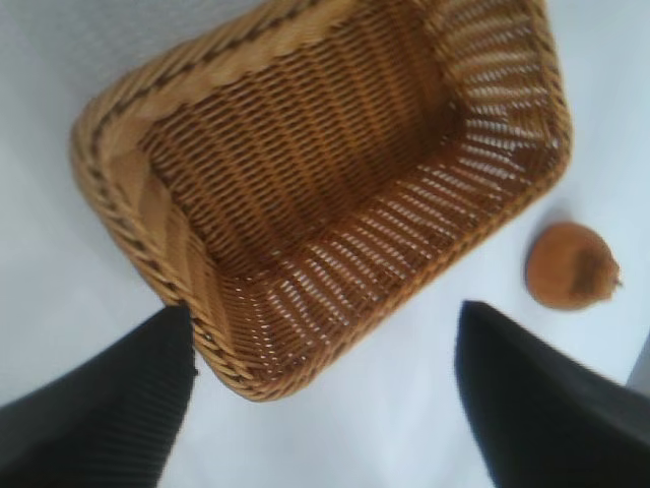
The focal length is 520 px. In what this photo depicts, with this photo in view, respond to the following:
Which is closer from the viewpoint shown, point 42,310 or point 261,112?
point 42,310

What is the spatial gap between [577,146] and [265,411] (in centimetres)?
38.6

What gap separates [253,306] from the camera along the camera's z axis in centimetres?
33.9

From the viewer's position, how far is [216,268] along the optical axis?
0.339 m

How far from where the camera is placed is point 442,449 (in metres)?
0.552

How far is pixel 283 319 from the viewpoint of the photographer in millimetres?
333

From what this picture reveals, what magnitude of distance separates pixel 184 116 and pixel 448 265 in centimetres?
18.9

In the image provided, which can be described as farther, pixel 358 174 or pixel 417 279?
pixel 358 174

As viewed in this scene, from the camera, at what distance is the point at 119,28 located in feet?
0.942

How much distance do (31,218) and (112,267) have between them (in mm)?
49

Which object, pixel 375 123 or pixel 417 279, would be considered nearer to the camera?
pixel 417 279

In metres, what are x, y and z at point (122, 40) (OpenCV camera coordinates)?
(-0.114, -0.104, 0.289)

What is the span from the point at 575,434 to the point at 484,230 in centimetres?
28.8

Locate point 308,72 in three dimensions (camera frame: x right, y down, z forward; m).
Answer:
(-0.015, -0.104, 0.347)

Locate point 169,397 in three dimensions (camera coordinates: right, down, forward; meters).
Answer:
(-0.033, 0.034, 0.107)

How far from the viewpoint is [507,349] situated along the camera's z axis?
9.6 cm

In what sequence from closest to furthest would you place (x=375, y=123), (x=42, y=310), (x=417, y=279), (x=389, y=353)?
(x=42, y=310)
(x=417, y=279)
(x=375, y=123)
(x=389, y=353)

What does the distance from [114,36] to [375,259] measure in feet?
0.672

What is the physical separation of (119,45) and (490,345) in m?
0.266

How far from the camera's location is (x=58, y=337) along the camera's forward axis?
0.978 ft

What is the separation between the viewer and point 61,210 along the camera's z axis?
0.944 ft

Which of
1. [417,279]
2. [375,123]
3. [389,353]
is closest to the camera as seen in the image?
[417,279]

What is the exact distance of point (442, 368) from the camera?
0.515 meters
